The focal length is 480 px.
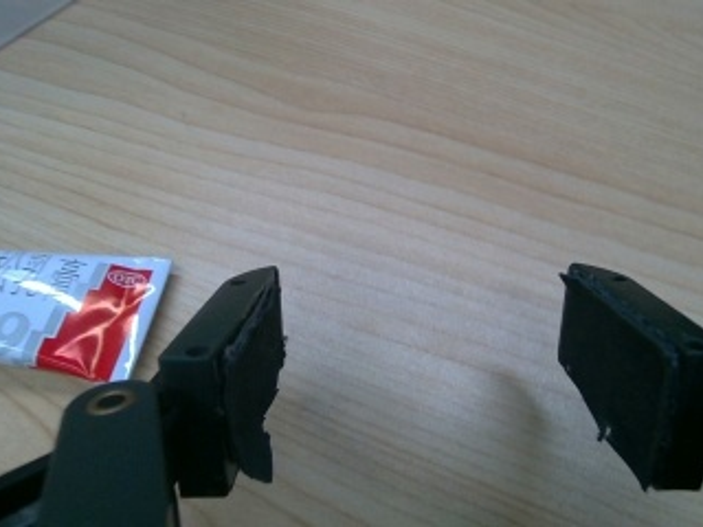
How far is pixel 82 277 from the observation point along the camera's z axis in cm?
12.0

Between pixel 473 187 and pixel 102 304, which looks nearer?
pixel 102 304

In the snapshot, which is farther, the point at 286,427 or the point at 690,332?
the point at 286,427

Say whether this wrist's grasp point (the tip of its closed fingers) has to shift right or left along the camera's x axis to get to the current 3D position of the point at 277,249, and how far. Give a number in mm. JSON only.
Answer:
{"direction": "left", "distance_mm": 37}

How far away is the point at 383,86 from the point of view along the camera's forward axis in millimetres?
173

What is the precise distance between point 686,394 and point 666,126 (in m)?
0.139

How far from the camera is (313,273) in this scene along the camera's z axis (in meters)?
0.132

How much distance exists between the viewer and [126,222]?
14.0 centimetres

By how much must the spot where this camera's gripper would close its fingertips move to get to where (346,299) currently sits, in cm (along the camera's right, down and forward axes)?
(-1.8, 0.3, 1.6)

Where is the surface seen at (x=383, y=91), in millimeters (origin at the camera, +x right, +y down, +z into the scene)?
(12, -62, 171)

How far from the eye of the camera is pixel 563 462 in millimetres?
107

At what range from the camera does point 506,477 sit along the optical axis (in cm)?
10.5

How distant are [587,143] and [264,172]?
0.109m

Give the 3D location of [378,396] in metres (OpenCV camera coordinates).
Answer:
(0.007, 0.032, 0.114)

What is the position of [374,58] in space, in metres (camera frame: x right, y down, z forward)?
(0.009, -0.078, 0.181)

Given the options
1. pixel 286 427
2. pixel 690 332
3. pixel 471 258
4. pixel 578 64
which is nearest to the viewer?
pixel 690 332

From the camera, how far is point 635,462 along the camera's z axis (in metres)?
0.070

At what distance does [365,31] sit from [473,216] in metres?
0.097

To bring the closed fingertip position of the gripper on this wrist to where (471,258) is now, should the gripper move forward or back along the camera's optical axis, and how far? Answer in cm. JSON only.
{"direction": "forward", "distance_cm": 2.3}

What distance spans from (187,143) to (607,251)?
13.4 centimetres

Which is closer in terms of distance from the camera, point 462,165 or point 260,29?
point 462,165

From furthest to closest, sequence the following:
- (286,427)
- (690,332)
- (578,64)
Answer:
(578,64) > (286,427) > (690,332)

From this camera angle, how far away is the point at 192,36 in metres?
0.187

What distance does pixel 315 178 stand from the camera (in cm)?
14.9

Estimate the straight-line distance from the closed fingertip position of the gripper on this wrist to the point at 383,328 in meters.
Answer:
0.018

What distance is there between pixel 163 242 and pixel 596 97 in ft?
0.517

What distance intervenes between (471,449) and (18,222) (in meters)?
0.136
